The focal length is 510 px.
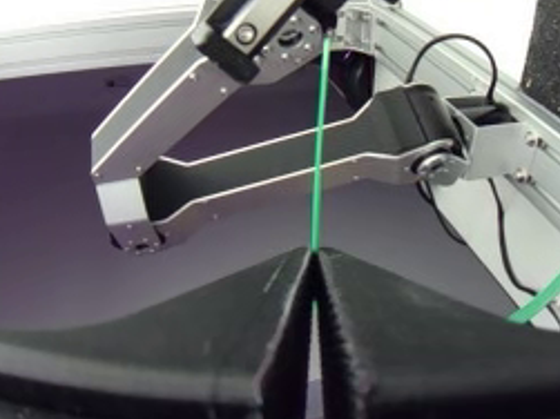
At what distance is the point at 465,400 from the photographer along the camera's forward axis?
3.9 centimetres

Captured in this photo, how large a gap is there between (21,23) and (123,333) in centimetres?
75.7

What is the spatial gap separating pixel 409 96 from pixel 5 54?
0.58m

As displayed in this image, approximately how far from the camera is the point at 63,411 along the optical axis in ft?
0.14

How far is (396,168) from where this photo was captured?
1.355 feet

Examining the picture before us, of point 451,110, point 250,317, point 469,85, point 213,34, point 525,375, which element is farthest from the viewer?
point 469,85

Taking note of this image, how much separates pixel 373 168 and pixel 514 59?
8.34 inches

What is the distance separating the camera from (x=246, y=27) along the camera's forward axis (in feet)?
0.47

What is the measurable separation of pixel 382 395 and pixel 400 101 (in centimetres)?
40.7

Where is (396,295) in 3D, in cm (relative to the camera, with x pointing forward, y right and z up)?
(7.3, 1.7, -1.3)

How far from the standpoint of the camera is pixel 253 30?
143 millimetres

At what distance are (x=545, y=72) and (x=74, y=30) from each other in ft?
1.99

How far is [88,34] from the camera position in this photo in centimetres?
66.2

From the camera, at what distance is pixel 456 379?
40 millimetres

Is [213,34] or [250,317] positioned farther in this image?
[213,34]

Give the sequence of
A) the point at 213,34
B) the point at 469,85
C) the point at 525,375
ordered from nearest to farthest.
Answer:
the point at 525,375
the point at 213,34
the point at 469,85

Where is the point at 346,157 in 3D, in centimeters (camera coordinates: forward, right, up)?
(40.7, 5.4, 4.2)

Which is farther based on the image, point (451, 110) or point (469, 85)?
point (469, 85)

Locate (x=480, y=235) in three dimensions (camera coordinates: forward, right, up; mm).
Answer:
(589, 244, -37)

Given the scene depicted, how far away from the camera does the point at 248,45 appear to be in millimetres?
144

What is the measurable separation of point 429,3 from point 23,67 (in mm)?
595

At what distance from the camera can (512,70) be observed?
47.7 centimetres

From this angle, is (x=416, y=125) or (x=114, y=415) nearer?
(x=114, y=415)
